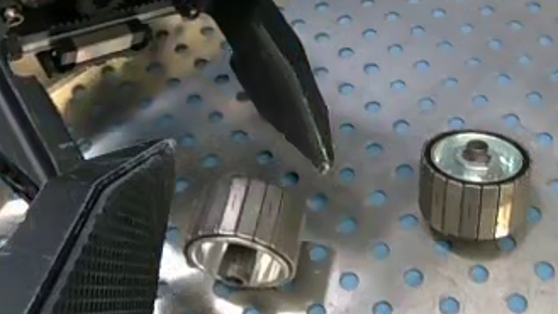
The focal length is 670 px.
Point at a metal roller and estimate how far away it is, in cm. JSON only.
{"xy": [472, 172], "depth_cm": 20.8}
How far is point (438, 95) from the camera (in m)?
0.26
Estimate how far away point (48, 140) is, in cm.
15.8
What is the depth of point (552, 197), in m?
0.23
